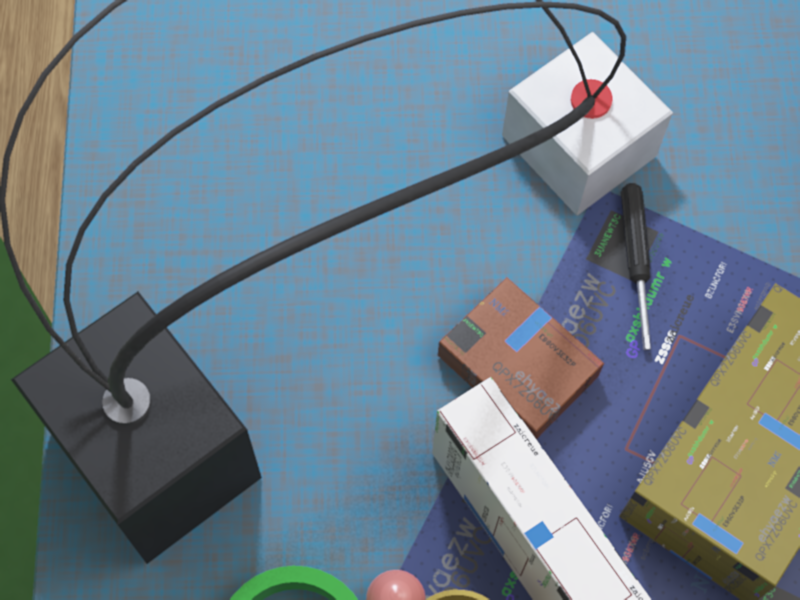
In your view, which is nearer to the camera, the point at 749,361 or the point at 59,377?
the point at 59,377

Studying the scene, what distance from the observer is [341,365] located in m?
0.965

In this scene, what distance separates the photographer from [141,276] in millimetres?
988

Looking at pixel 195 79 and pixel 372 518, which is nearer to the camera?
pixel 372 518

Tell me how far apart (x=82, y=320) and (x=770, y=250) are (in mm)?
483

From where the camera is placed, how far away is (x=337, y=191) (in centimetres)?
101.5

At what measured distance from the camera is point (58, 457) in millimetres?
938

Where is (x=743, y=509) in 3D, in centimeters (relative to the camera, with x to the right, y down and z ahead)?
(20.8, 12.7, 86.0)

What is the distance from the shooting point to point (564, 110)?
3.169ft

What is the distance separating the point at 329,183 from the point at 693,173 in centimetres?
26.3

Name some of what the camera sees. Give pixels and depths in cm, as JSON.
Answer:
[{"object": "screwdriver", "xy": [637, 249], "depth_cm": 98.1}]

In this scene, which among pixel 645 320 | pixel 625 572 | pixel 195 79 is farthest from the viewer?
pixel 195 79

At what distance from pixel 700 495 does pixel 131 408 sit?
13.63 inches

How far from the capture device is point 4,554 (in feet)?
4.850

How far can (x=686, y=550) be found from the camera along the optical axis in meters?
0.893

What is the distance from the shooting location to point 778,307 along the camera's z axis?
0.911 m

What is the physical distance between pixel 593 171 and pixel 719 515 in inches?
9.61

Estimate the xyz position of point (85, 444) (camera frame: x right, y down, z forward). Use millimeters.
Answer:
(-183, 84, 825)
